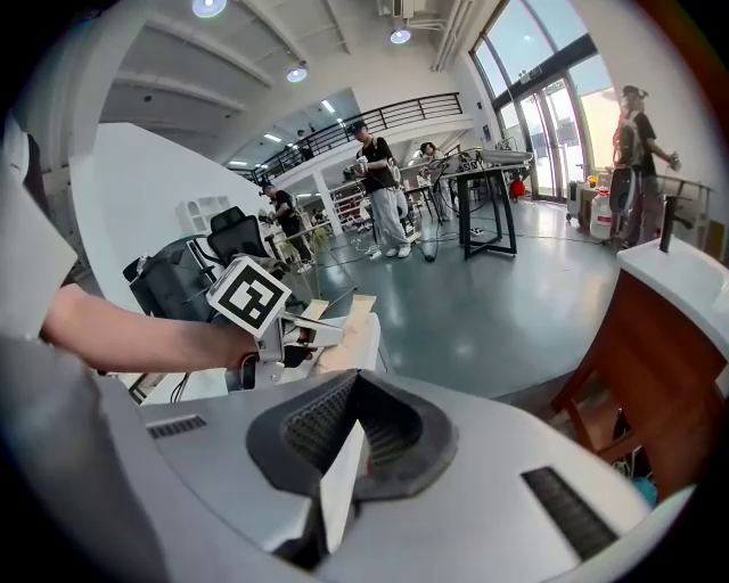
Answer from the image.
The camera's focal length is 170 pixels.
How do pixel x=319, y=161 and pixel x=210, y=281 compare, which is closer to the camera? Pretty sure it's pixel x=210, y=281.
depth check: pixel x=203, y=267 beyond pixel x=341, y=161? no
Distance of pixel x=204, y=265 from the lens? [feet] Pixel x=204, y=265 sits about 4 feet away.
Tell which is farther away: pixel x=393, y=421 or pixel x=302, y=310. Pixel x=302, y=310 is farther.
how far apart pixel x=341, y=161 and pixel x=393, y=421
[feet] I'd say 21 feet.
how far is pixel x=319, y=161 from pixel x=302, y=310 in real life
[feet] They're about 18 feet apart.
